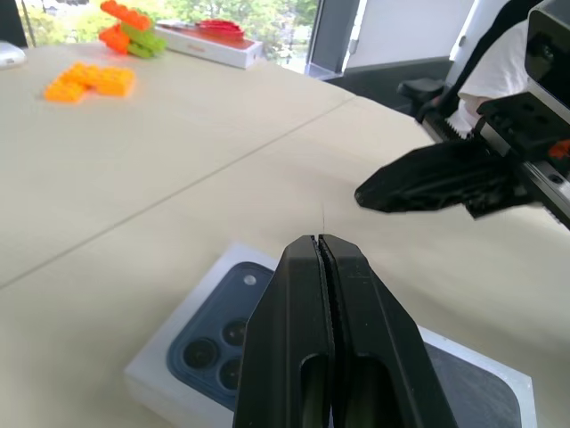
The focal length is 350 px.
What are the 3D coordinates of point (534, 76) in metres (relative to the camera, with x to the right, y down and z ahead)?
(0.115, -0.064, 0.159)

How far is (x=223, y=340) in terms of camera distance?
160 millimetres

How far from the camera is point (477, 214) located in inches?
7.66

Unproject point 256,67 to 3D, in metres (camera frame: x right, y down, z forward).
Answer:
(-0.048, -0.253, 0.596)

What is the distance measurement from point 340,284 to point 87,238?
21.4 centimetres

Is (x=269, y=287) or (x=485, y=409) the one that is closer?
(x=269, y=287)

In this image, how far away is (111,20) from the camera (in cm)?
46.6

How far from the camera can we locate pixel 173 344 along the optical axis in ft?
0.509

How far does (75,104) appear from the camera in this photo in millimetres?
366

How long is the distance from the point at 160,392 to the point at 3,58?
0.427 m

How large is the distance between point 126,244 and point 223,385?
12.7 cm

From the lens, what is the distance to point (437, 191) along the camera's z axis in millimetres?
171

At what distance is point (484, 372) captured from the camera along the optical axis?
0.170 metres

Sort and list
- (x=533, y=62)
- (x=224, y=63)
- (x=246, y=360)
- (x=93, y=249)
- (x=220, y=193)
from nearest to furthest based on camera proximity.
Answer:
1. (x=246, y=360)
2. (x=533, y=62)
3. (x=93, y=249)
4. (x=220, y=193)
5. (x=224, y=63)

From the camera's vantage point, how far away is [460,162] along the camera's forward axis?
0.176m

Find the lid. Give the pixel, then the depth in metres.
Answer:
(210, 343), 0.158 metres

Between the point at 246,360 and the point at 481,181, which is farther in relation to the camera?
the point at 481,181

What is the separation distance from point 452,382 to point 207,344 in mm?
116
